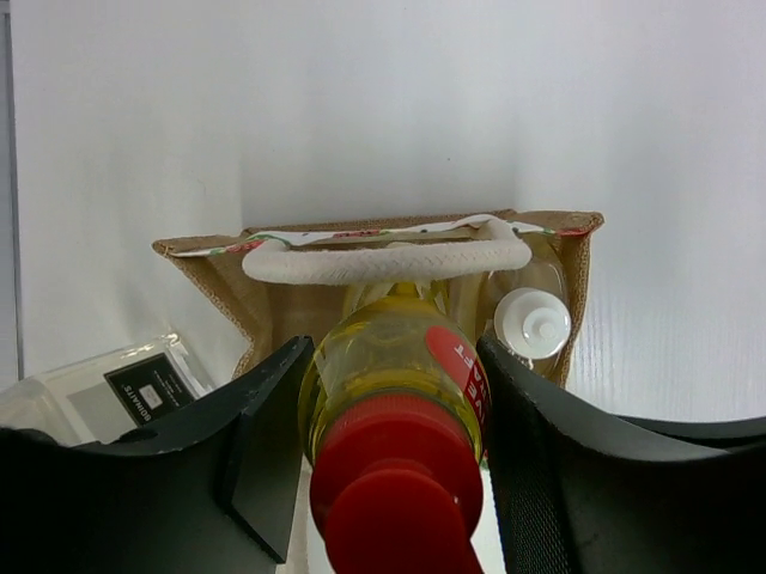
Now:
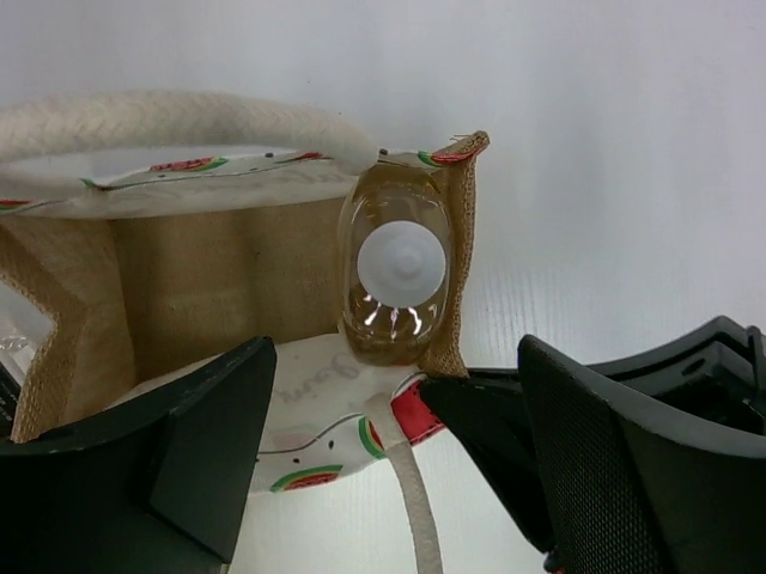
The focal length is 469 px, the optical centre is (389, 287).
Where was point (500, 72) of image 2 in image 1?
[596, 128]
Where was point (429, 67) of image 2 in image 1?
[531, 122]
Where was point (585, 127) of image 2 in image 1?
[673, 181]
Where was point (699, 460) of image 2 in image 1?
on the gripper
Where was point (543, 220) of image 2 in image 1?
[627, 264]
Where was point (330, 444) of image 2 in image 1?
moved
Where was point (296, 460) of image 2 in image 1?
moved
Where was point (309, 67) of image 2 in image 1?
[425, 120]
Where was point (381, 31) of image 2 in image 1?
[490, 90]
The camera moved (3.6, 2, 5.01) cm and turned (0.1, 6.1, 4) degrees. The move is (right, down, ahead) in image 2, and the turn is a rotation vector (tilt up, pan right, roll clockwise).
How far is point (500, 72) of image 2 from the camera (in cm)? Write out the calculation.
In image 1: (596, 128)
Lens distortion: small
Without the rotation = (596, 128) rotated by (-0.1, -6.1, -4) degrees = (528, 123)
Parallax in y = 123 - 72 = 51 px
Pixels from centre = 123 - 287 = -164 px
Depth = (focal length × move down - pixels from centre × move ahead) / parallax = (469 × 2 - (-164) × 5.01) / 51 = (938 - (-821.64)) / 51 = 1759.64 / 51 = 34.5 cm
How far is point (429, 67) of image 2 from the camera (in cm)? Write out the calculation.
In image 1: (531, 122)
Lens distortion: small
Without the rotation = (531, 122) rotated by (-0.1, -6.1, -4) degrees = (467, 119)
Parallax in y = 119 - 67 = 52 px
Pixels from centre = 119 - 287 = -168 px
Depth = (focal length × move down - pixels from centre × move ahead) / parallax = (469 × 2 - (-168) × 5.01) / 52 = (938 - (-841.68)) / 52 = 1779.68 / 52 = 34.2 cm
